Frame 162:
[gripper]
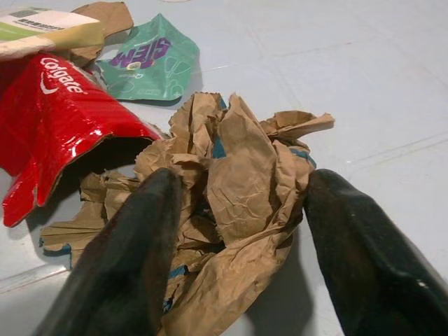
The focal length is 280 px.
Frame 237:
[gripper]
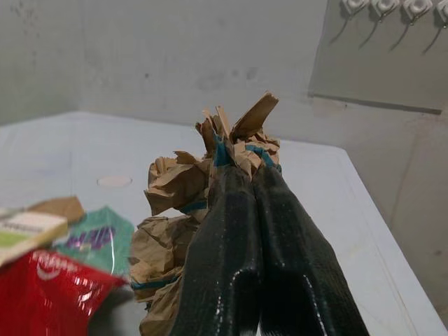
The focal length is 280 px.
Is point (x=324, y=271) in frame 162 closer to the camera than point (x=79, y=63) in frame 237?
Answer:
yes
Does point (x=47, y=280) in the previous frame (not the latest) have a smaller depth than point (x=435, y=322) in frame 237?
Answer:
yes
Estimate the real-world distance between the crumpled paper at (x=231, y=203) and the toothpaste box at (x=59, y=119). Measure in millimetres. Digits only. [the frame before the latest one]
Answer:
76
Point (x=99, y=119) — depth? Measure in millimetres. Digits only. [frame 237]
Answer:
818
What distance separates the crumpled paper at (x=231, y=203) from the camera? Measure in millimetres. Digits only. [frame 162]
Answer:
96
